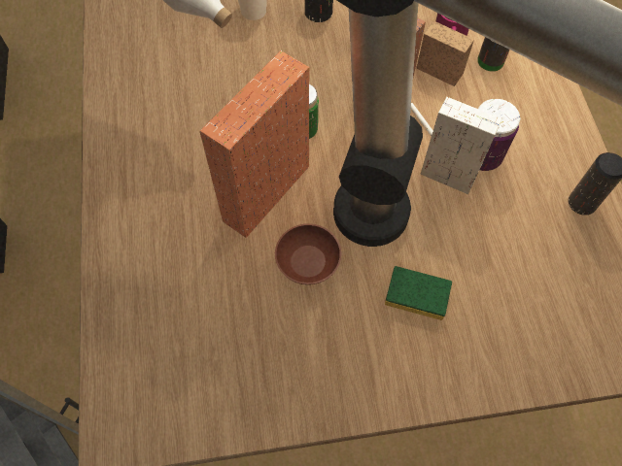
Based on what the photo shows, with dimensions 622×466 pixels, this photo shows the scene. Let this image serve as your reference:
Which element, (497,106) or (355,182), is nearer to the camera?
(355,182)

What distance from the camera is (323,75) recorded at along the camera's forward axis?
52.07 inches

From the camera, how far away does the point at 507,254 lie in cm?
113.9

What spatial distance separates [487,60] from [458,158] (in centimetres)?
31.0

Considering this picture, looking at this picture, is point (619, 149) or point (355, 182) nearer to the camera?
point (355, 182)

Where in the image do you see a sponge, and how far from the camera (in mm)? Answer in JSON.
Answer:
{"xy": [418, 292], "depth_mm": 1078}

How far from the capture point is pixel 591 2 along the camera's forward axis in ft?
2.077

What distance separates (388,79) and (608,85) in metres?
0.255

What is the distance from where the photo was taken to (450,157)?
3.701ft

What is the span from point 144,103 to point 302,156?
366 millimetres

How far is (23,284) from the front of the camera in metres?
2.034

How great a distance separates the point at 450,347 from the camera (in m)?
1.062

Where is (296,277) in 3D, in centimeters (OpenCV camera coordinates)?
(-2.4, 7.7, 110.7)

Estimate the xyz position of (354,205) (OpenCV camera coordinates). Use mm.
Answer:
(75, -48, 1109)

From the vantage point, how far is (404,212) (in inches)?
44.79

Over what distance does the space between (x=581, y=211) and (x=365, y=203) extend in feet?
1.353

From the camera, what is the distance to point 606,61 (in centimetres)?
63.5

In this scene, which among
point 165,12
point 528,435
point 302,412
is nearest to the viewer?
point 302,412
